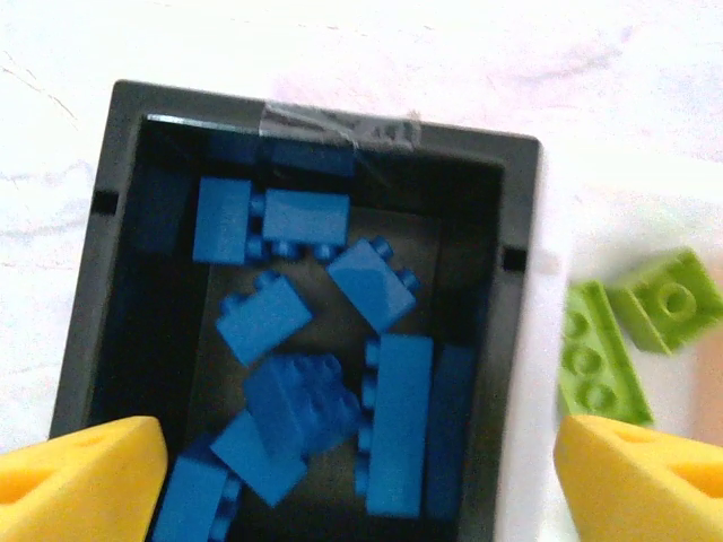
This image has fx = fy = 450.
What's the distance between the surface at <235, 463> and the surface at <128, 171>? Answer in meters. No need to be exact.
A straight line from the surface at <235, 463> to the surface at <128, 171> would be 0.11 m long.

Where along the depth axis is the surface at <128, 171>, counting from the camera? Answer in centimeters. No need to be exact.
The surface at <128, 171> sits 12 cm from the camera.

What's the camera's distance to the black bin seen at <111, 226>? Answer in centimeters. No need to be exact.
The distance from the camera to the black bin seen at <111, 226> is 12 cm.

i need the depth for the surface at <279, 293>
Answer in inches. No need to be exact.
Along the camera's viewing axis, the surface at <279, 293> is 6 in out.

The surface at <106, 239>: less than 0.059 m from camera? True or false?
false

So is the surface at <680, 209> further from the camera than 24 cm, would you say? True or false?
false

